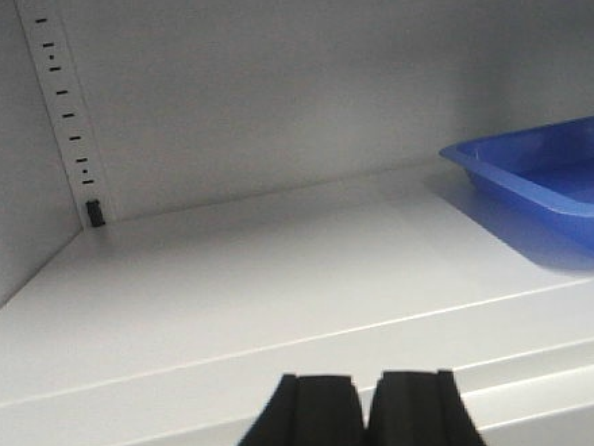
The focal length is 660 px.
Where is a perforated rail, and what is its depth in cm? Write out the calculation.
Location: (64, 91)
Edges: (43, 92), (77, 83)
Span in pixels = sqrt((77 - 43)^2 + (92 - 83)^2) = 35 px
Real span: about 2.9 cm
Depth = focal length * real span / span in pixels = 660 * 2.9 / 35 = 54.7 cm
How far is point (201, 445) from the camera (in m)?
0.226
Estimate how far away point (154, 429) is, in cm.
23.7
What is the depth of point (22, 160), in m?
0.493
